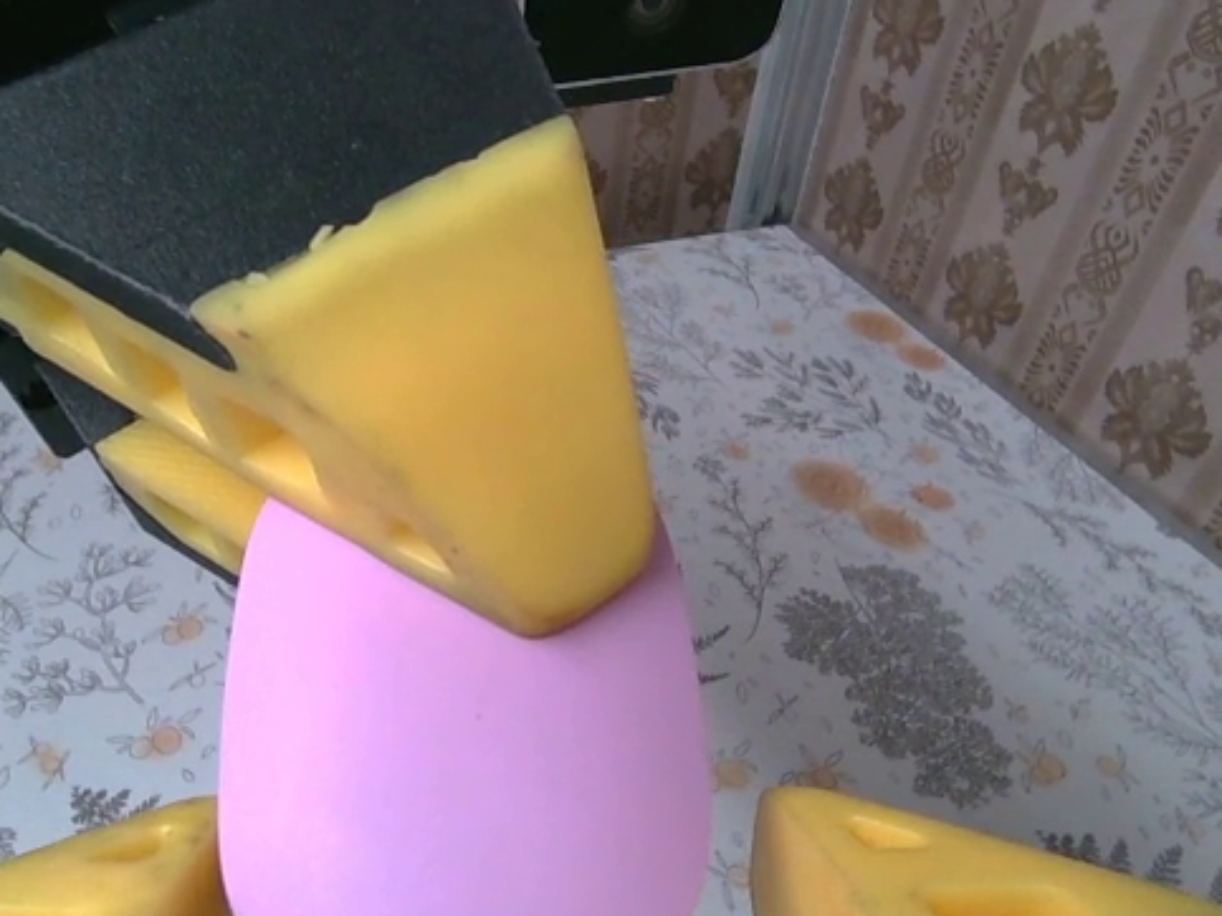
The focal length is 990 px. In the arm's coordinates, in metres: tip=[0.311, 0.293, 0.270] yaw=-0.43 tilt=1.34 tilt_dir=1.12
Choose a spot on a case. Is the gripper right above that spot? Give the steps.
Case: pixel (438, 717)
Spot straight below the gripper: (508, 838)
Offset right in the image ≈ -0.008 m
Offset up in the image ≈ -0.002 m
Image right, in the arm's axes = (cos(yaw), sin(yaw)) = (cos(-0.43), sin(-0.43)) = (0.909, -0.417)
Image up, in the arm's axes = (-sin(yaw), cos(yaw)) = (0.417, 0.909)
Move = offset right × image right + offset up × image up = -0.008 × (0.909, -0.417) + (-0.002) × (0.417, 0.909) = (-0.008, 0.002) m
Target = tip + move = (0.311, 0.293) + (-0.008, 0.002) = (0.303, 0.295) m
Distance to move = √((-0.008)² + 0.002²) = 0.008 m
Lined up (within 0.02 m)? 0.008 < 0.02, so yes
